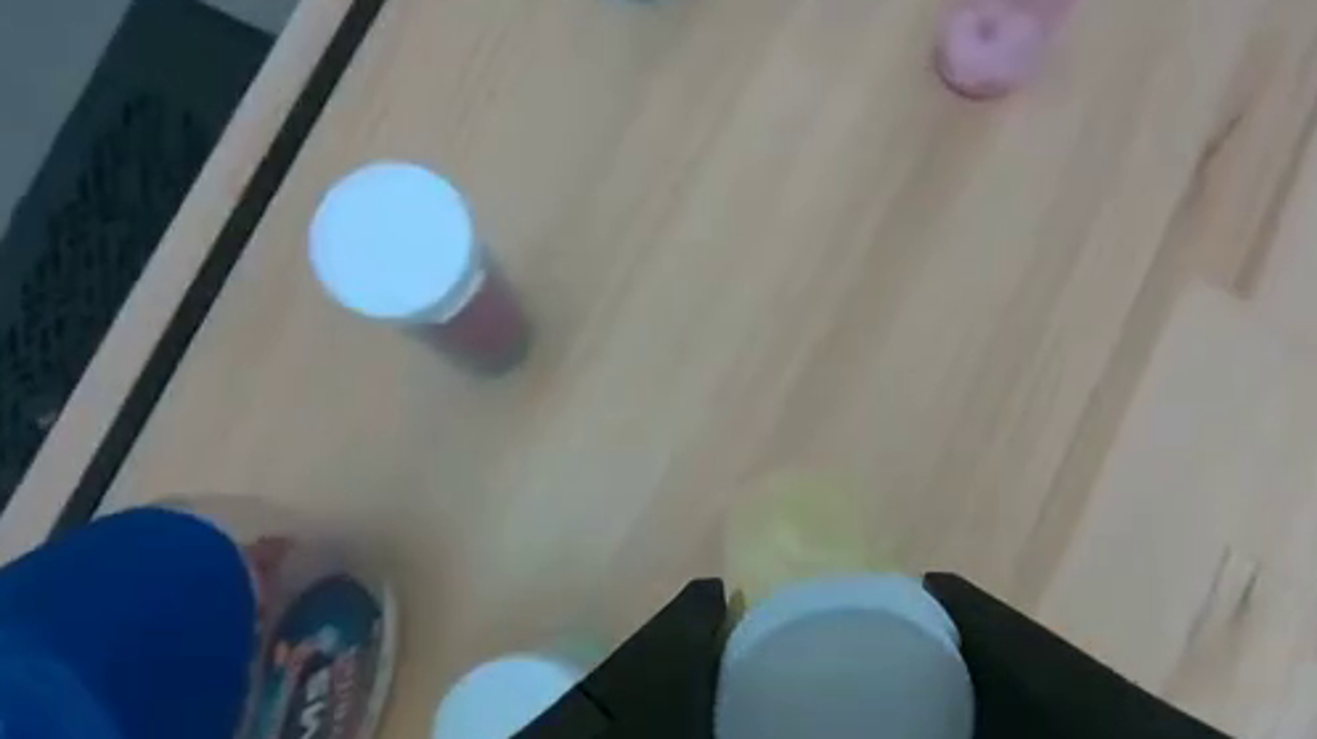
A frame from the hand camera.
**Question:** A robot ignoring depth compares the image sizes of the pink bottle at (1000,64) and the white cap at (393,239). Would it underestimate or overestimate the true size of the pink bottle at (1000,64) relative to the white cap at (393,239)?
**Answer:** Underestimate.

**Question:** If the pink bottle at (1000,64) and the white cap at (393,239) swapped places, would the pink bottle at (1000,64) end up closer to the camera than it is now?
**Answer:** Yes.

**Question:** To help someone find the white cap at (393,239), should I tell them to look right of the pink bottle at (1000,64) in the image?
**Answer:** No.

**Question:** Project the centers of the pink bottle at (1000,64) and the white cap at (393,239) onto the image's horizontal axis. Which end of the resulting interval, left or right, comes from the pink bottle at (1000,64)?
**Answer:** Right.

